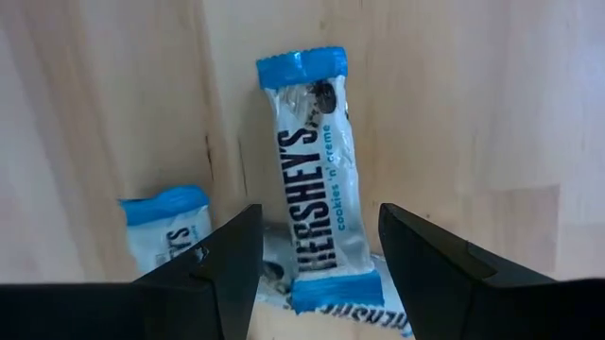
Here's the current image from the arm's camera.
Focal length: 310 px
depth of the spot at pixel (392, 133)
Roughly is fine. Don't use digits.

Five inches.

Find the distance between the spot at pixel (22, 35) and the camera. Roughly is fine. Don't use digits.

Four inches.

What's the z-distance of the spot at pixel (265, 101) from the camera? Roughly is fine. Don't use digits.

Five inches.

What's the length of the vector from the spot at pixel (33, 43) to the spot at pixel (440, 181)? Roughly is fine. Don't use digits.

Six inches.

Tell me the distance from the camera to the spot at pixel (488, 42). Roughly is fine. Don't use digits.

Four inches.

